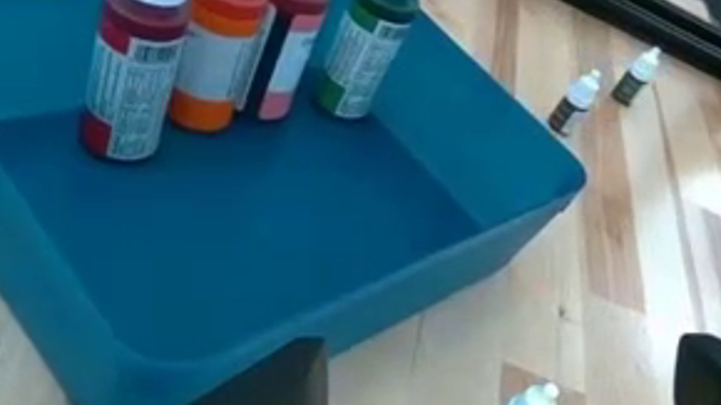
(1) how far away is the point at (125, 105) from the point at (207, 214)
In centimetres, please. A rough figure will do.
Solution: 6 centimetres.
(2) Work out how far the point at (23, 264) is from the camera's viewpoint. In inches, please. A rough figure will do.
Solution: 11 inches.
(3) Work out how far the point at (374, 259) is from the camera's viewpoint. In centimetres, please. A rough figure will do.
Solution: 40 centimetres.
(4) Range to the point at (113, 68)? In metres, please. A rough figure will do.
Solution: 0.34 metres.
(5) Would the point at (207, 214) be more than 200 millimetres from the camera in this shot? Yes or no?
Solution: Yes.
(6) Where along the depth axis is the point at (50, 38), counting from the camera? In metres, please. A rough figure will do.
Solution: 0.36 metres.
